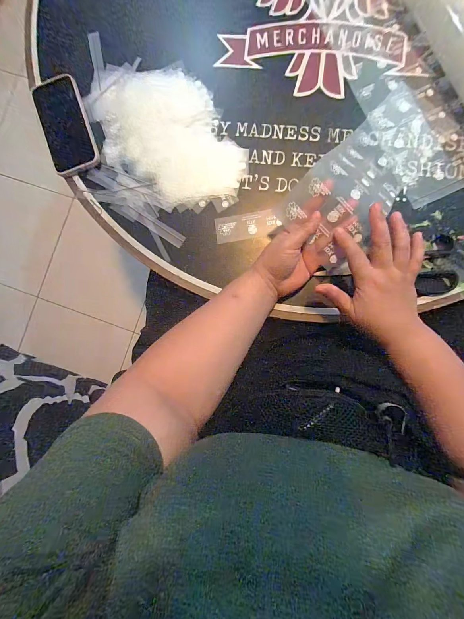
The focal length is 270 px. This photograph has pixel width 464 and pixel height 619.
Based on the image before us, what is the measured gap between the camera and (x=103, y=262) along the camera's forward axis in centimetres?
124.1

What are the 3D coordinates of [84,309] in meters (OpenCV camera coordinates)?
(-0.679, -0.001, 1.230)

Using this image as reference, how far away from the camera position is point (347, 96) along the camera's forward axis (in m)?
0.398

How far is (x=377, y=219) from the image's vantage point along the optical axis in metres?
0.310

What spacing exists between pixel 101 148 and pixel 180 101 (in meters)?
0.142

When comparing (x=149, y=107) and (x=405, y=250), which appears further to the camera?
(x=149, y=107)

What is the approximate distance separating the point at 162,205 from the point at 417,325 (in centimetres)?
38.3

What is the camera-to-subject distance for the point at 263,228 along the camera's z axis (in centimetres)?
39.9

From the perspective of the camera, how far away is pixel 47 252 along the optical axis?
1.205 meters

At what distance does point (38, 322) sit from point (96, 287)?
300 millimetres

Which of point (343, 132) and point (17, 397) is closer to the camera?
point (343, 132)

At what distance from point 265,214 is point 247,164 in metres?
0.081

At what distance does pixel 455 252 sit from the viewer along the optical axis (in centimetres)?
37.6

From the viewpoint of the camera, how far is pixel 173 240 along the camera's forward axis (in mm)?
411

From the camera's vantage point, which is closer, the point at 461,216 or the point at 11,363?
the point at 461,216

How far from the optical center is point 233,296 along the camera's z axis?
34.2cm

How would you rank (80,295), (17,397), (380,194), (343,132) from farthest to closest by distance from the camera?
(80,295) > (17,397) > (343,132) > (380,194)

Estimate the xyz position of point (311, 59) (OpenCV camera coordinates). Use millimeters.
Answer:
(120, -377, 405)

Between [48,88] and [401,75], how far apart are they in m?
0.527

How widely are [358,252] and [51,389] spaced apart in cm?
95.8

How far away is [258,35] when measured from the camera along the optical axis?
1.354 feet

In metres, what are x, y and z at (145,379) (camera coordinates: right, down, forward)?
(-0.093, 0.075, 0.287)

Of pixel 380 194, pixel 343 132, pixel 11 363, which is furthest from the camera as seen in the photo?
pixel 11 363
